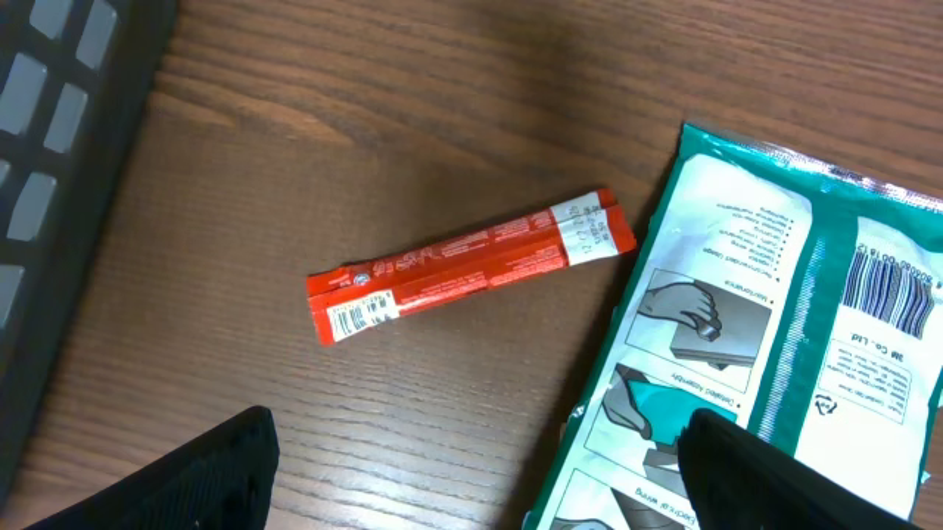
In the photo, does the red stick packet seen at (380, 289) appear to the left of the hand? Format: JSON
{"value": true}

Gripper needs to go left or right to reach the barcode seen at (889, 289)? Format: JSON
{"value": "right"}

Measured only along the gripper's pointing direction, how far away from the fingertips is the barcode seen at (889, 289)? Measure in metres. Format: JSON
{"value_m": 0.107}

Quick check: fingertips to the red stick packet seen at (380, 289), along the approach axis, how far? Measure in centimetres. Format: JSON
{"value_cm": 12.6}

